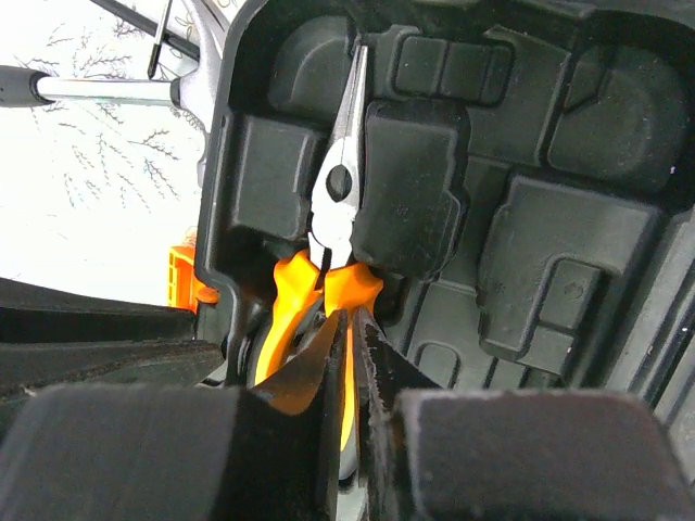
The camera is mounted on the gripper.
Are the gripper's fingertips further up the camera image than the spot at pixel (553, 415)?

yes

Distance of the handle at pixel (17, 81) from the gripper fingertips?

18.7 centimeters

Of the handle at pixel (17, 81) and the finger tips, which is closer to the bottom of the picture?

the finger tips

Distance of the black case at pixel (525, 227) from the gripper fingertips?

6.5 centimeters

